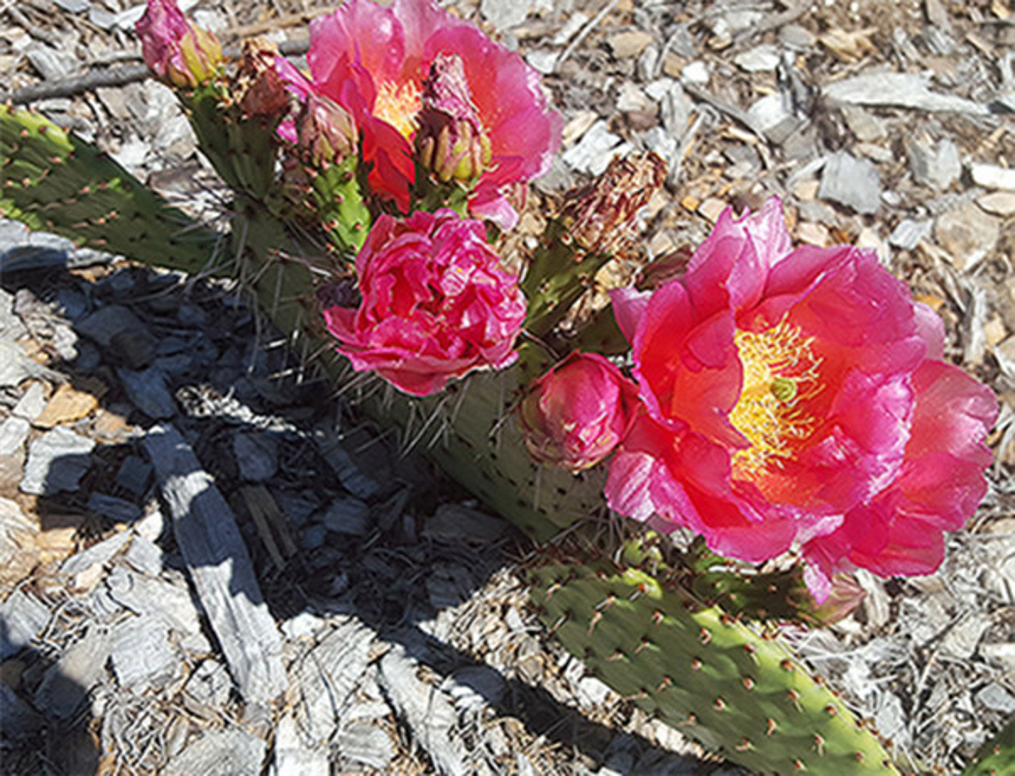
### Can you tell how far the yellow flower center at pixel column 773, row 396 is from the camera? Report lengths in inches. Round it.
15 in

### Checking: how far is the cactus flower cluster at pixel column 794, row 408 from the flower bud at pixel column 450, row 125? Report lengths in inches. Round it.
4 in

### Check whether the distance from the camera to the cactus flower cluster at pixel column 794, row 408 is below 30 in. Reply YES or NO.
YES

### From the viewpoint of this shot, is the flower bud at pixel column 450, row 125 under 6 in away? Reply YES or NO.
NO

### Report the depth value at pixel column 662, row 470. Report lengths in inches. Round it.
14 in

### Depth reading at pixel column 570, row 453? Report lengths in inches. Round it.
14 in

